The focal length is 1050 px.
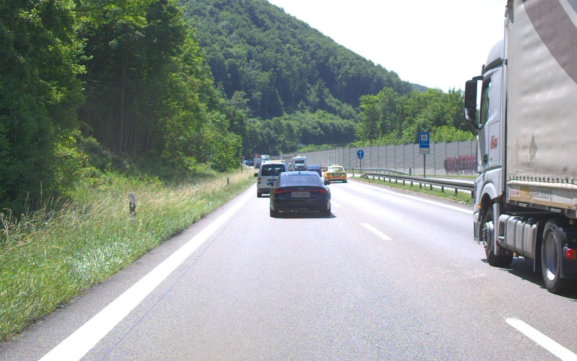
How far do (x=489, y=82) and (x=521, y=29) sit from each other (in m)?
2.05

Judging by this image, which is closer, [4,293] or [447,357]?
[447,357]

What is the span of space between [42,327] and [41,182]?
1548 cm

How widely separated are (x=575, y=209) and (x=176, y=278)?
18.3ft

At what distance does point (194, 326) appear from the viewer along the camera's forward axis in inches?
402

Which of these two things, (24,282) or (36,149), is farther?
(36,149)

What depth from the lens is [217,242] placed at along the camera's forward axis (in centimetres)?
2129

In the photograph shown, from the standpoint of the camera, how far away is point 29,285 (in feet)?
34.3

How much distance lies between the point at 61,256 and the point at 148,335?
3.90 meters

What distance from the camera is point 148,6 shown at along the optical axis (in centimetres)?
6875

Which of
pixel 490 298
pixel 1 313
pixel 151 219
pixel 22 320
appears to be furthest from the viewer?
pixel 151 219

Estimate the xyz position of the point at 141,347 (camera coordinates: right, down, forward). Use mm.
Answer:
(-1256, 1414, 8939)

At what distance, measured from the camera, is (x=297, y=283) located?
14.0 m

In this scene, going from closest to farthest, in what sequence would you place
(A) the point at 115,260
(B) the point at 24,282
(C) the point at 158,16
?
1. (B) the point at 24,282
2. (A) the point at 115,260
3. (C) the point at 158,16

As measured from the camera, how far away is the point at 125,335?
9.57 m

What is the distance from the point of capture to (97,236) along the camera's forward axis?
55.3ft

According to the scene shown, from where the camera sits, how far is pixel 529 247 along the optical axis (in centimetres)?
1381

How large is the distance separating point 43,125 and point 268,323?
49.8 feet

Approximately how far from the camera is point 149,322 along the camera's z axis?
10.3 metres

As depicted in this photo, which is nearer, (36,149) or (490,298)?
(490,298)

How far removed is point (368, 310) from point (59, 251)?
500 centimetres

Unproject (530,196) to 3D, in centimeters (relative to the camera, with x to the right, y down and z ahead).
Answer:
(319, 21, 1380)

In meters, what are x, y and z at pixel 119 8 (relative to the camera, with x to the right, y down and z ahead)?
(-11.52, -11.58, 71.06)
